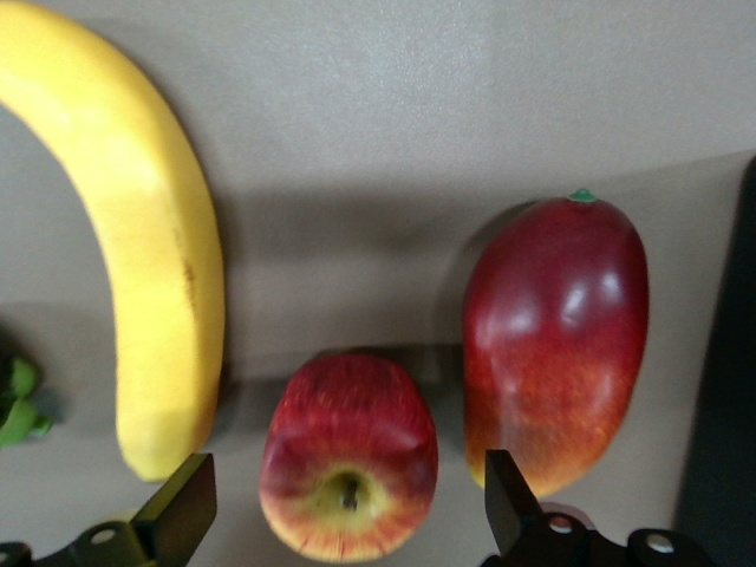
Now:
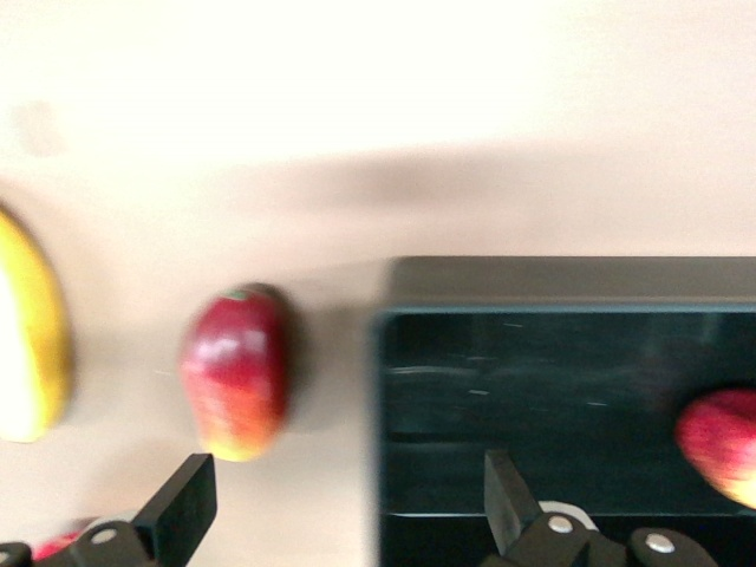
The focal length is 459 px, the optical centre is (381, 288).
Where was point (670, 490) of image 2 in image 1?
out of view
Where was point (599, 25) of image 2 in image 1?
out of view
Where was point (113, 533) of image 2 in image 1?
on the gripper
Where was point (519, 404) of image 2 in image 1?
out of view
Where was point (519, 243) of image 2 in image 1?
out of view
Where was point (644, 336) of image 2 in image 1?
out of view
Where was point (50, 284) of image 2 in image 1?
[214, 212]
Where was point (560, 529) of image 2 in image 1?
on the gripper
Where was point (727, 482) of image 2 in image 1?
out of view
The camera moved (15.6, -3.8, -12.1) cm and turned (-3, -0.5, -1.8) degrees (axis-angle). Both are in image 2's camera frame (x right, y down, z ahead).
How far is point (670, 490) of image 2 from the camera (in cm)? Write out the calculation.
Match in image 1: out of view, so can't triangulate
Depth by eye ~ 36.5 cm
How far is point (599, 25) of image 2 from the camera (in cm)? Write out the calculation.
Match in image 1: out of view, so can't triangulate
Depth by eye ~ 24.9 cm
